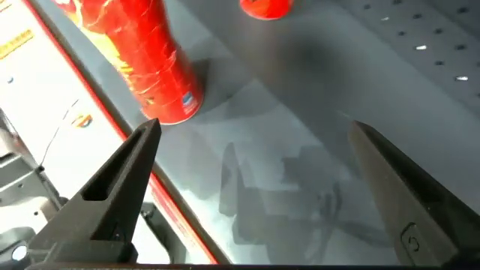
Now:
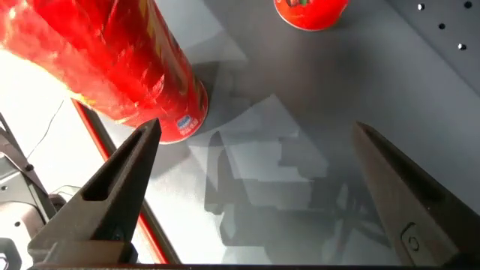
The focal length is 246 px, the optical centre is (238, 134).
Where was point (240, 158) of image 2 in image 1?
[234, 129]
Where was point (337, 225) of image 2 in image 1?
[317, 173]
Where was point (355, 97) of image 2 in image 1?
[321, 75]
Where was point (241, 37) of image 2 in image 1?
[226, 37]
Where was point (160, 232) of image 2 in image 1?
[174, 192]
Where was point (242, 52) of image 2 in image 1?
[228, 49]
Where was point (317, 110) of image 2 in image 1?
[292, 87]
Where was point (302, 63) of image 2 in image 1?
[276, 53]
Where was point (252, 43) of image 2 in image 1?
[235, 42]
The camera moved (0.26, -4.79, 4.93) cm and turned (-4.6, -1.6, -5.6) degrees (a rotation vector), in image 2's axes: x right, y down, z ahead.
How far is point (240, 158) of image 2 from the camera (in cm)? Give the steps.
Match in image 1: (234, 129)
Lens distortion: small
With the camera's turn undone = (234, 129) rotated by (4.6, 1.6, 5.6) degrees = (242, 109)
Parallax in y = 109 - 158 = -49 px
Pixels from centre = 109 - 134 = -25 px
Depth = (focal length * move down - pixels from centre * move ahead) / parallax = (246 * (-4.79) - (-25) * 4.93) / (-49) = (-1178.34 - (-123.25)) / (-49) = -1055.09 / (-49) = 21.5 cm
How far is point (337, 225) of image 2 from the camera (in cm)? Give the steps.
Match in image 1: (317, 173)
Lens distortion: small
With the camera's turn undone = (317, 173) rotated by (4.6, 1.6, 5.6) degrees = (321, 161)
Parallax in y = 161 - 225 = -64 px
Pixels from centre = 161 - 134 = 27 px
Depth = (focal length * move down - pixels from centre * move ahead) / parallax = (246 * (-4.79) - 27 * 4.93) / (-64) = (-1178.34 - 133.11) / (-64) = -1311.45 / (-64) = 20.5 cm
